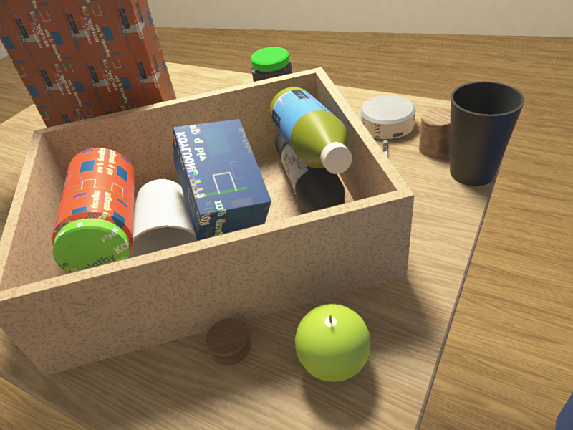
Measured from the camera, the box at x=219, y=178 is 495 mm away.
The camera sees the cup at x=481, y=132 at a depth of 559 mm.
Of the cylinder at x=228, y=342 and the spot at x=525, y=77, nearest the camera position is the cylinder at x=228, y=342.
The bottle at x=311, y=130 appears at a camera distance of 507 mm.
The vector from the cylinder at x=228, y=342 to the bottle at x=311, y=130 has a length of 236 mm.
